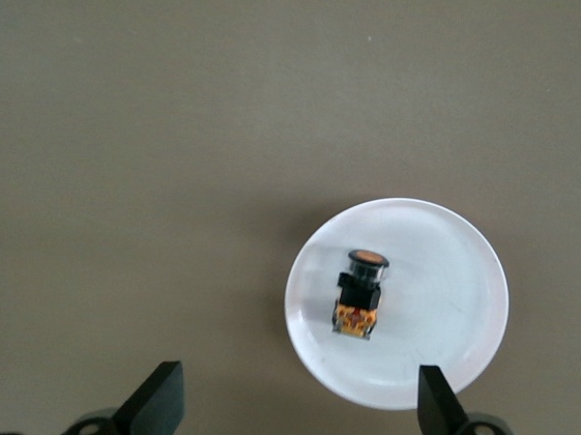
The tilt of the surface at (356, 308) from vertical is 86 degrees.
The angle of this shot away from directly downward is 12 degrees.
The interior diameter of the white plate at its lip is 18 centimetres.
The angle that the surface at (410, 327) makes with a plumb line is 89 degrees.
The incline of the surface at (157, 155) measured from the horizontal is 0 degrees.
